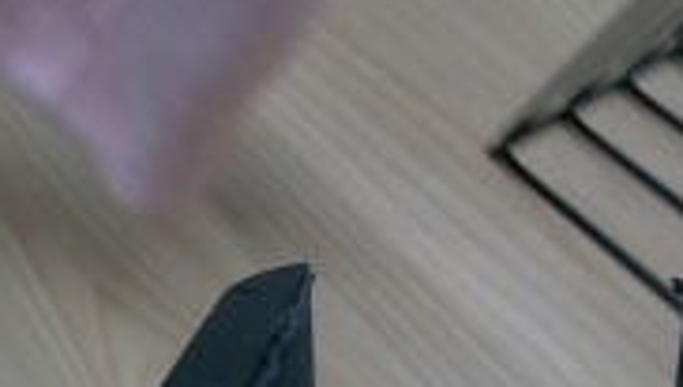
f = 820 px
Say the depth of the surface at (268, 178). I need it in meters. 0.280 m
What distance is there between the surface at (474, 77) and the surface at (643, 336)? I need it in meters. 0.125 m
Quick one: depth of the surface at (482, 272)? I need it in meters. 0.249 m
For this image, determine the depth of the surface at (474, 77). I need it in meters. 0.312 m
